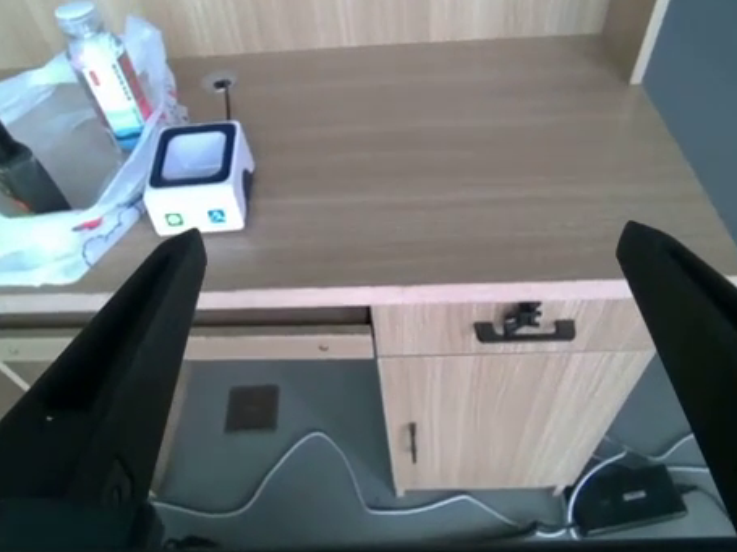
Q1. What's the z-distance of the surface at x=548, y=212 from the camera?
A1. approx. 0.515 meters

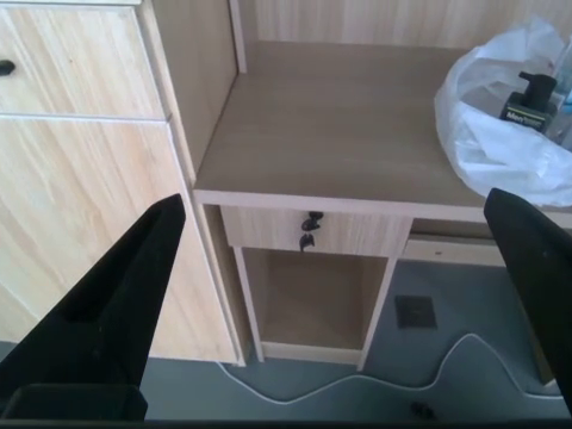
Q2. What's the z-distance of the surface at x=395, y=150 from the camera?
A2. approx. 0.542 meters

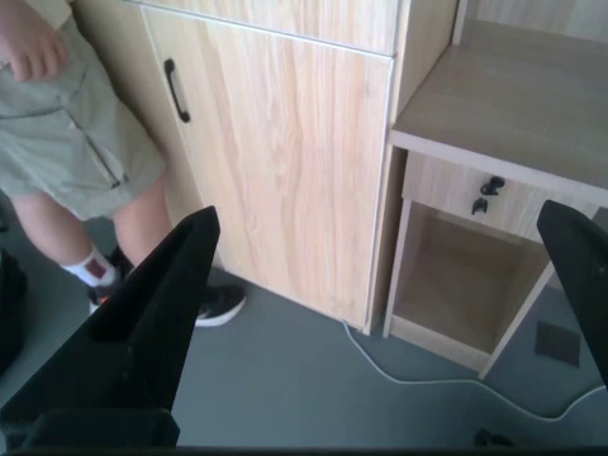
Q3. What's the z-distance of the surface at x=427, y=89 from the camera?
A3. approx. 0.627 meters

